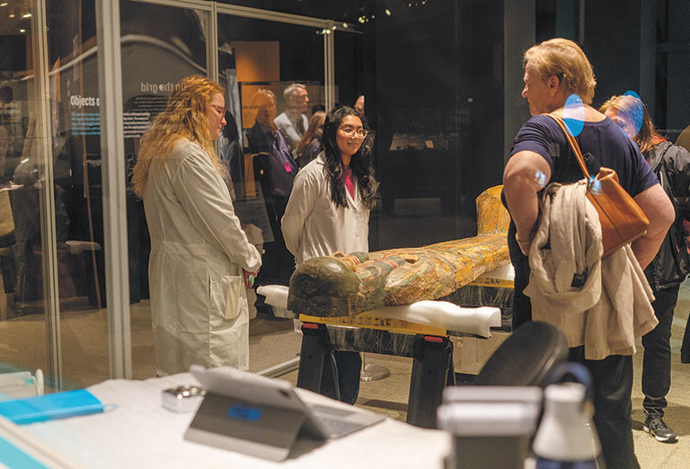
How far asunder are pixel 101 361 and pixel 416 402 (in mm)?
1131

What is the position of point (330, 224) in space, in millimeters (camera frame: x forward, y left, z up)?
(3648, 70, 49)

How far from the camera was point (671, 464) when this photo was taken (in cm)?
309

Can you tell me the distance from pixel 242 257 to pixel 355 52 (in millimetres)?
1249

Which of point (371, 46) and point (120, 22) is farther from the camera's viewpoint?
point (371, 46)

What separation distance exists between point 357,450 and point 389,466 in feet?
0.27

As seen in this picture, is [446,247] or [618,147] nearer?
[618,147]

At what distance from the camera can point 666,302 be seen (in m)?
2.90

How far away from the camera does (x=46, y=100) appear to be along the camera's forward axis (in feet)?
11.0

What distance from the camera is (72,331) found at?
3.29 metres

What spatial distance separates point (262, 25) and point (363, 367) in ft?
5.57

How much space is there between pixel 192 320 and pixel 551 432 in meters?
1.87

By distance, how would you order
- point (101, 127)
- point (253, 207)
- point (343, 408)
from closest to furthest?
1. point (343, 408)
2. point (101, 127)
3. point (253, 207)

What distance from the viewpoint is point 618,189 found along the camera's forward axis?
2.16 meters

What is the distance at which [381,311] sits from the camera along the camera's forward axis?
108 inches

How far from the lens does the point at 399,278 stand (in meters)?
2.73

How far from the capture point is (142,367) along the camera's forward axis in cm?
269

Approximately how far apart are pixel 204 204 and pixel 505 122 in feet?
3.63

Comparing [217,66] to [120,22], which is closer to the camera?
[120,22]

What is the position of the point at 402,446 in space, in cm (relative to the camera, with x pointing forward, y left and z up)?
(162, -12, -44)

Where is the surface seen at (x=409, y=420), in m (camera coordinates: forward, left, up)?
(2.67, -0.22, -0.64)

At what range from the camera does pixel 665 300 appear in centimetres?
288

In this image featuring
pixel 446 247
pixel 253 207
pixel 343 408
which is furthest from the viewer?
pixel 253 207
